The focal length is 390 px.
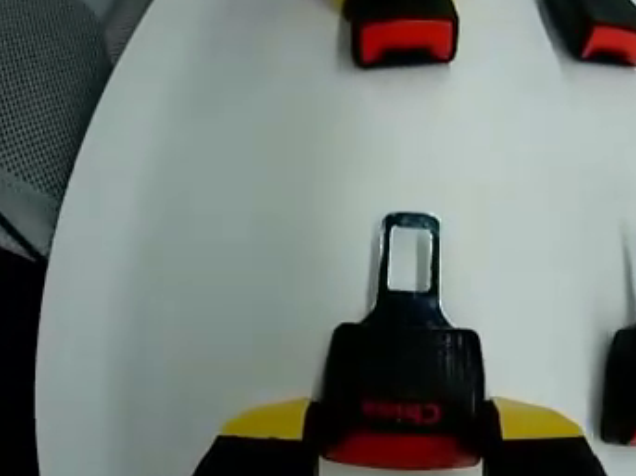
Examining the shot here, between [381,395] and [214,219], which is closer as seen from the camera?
[381,395]

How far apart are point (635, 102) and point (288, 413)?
8.84 inches

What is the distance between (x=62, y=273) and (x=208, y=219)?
88 mm

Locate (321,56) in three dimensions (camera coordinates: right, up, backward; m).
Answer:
(-0.001, 0.095, -0.192)

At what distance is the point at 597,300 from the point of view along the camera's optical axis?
12.5cm

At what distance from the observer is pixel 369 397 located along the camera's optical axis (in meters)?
0.11

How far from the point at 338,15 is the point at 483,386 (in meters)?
0.20

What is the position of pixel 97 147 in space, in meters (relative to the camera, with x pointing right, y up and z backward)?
(-0.128, 0.051, -0.197)

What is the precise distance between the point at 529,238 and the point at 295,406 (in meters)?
0.11

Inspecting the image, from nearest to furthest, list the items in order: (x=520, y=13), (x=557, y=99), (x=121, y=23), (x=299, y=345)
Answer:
1. (x=299, y=345)
2. (x=557, y=99)
3. (x=520, y=13)
4. (x=121, y=23)

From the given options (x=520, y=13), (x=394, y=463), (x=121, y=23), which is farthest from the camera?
(x=121, y=23)

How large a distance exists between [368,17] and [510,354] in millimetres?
154

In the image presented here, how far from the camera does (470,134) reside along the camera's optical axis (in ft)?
0.53

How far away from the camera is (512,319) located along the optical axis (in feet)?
0.42

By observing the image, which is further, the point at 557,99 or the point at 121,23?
the point at 121,23

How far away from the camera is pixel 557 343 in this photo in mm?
123

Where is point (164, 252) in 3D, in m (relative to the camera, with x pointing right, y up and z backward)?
(-0.068, -0.006, -0.164)

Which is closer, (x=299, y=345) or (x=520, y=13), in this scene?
(x=299, y=345)

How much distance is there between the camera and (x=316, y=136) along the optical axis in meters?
0.17

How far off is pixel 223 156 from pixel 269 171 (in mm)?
26

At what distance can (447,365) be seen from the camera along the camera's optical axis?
0.11 meters

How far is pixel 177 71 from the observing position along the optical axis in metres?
0.21

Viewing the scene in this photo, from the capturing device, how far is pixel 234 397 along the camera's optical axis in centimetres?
13.7
